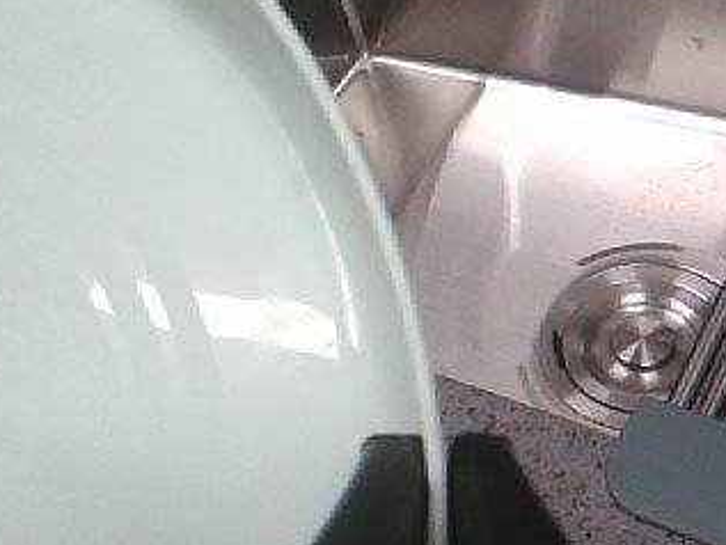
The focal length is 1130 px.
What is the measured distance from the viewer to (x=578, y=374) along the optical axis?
1.917 ft

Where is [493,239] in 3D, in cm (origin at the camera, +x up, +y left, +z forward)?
(1.9, -7.5, 64.4)

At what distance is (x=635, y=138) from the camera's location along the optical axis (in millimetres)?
667

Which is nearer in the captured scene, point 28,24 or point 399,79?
point 28,24

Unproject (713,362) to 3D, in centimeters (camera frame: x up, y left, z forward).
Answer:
(-2.8, -10.9, 34.5)

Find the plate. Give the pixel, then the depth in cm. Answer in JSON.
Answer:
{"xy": [8, 294], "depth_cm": 16.4}

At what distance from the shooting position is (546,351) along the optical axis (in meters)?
0.598

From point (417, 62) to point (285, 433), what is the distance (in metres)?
0.633

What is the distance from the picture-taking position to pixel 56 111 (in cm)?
16.6

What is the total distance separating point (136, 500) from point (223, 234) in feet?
0.124

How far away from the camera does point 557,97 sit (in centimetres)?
70.8

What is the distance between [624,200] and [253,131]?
1.658 ft

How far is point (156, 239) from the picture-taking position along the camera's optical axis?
0.528ft

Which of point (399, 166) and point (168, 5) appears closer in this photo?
point (168, 5)

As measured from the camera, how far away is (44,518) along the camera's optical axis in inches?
6.23

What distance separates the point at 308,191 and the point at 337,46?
2.039ft

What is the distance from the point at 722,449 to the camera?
30.8 cm

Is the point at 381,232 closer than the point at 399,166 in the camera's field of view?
Yes
